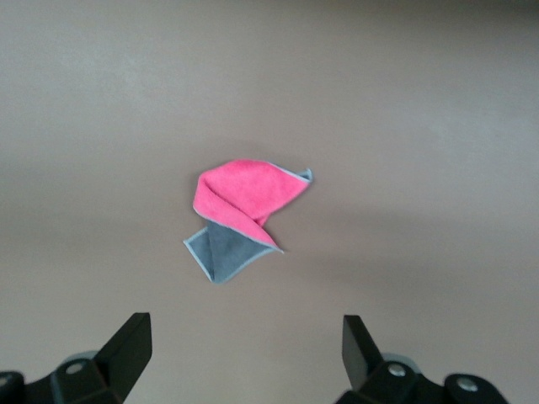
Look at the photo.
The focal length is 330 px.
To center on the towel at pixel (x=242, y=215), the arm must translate left.
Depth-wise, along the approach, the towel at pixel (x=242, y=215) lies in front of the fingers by 355 mm.
